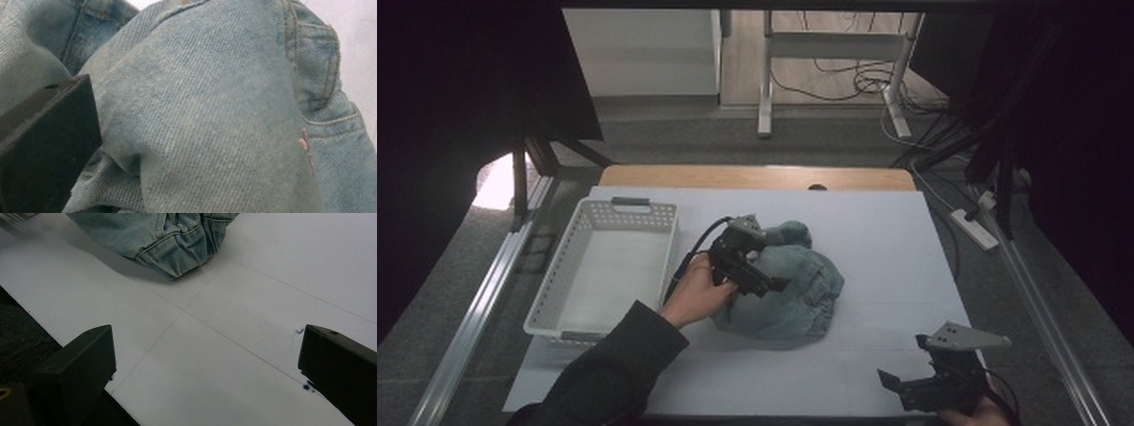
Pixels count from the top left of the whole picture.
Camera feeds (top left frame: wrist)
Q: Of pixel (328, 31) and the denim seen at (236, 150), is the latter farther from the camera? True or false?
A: false
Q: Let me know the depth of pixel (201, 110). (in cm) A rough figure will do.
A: about 8 centimeters
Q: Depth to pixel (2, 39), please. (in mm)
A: about 144 millimeters
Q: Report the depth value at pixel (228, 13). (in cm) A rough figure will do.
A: about 11 centimeters
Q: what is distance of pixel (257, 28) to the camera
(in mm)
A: about 109 millimeters
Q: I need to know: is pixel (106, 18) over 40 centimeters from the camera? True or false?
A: false
